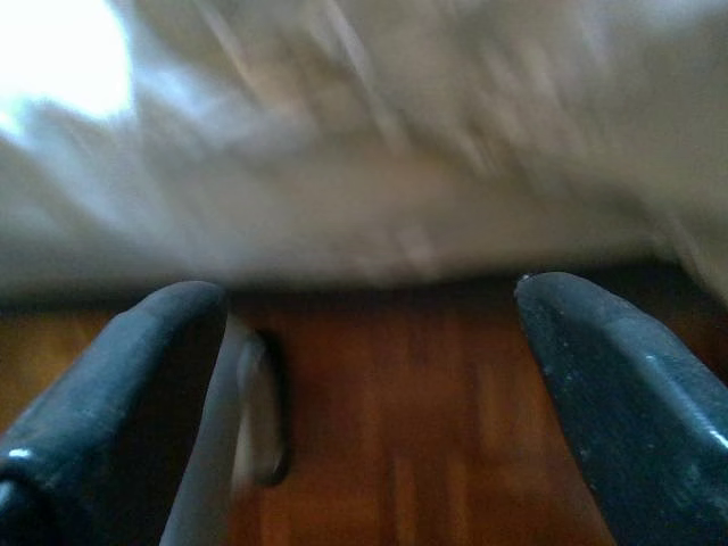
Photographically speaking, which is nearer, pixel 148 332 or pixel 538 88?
pixel 148 332

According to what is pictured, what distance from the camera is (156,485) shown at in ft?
0.221

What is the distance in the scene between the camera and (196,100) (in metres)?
0.229

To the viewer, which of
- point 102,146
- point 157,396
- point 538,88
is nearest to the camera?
point 157,396

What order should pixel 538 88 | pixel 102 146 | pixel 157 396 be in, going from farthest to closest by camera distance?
1. pixel 102 146
2. pixel 538 88
3. pixel 157 396

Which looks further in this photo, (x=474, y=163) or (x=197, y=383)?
(x=474, y=163)

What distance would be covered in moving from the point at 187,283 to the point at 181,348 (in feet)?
0.063

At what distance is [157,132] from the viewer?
0.239 metres

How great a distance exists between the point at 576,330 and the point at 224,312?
0.070 metres

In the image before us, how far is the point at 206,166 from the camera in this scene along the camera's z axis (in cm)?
25.2

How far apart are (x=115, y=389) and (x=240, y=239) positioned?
23.9 centimetres

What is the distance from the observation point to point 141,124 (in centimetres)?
23.6

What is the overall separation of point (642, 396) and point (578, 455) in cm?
2.1

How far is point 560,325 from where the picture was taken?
0.082m

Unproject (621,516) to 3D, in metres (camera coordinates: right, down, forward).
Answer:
(0.039, 0.037, 0.067)

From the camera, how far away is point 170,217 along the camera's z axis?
0.904 feet

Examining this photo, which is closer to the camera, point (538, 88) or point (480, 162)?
point (538, 88)

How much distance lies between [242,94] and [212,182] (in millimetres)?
56

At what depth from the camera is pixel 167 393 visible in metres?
0.069

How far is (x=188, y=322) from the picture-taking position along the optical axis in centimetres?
7.8

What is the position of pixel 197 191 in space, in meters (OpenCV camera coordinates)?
(-0.096, -0.044, 0.263)

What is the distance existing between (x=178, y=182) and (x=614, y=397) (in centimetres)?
24.8

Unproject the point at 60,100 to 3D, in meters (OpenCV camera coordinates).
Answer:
(-0.153, -0.085, 0.229)
